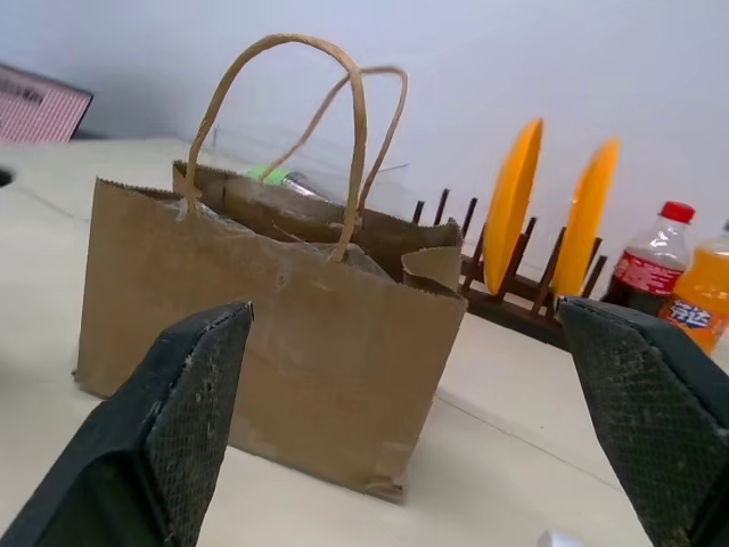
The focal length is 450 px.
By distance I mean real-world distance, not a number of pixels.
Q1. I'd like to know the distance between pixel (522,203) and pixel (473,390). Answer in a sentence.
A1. It comes to 204 millimetres.

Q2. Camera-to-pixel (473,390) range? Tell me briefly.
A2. 345 millimetres from the camera.

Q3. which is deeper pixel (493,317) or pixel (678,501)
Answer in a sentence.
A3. I'd go with pixel (493,317).

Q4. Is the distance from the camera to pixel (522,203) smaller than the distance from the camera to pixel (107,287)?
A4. no

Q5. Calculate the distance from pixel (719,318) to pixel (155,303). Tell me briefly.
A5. roughly 542 millimetres

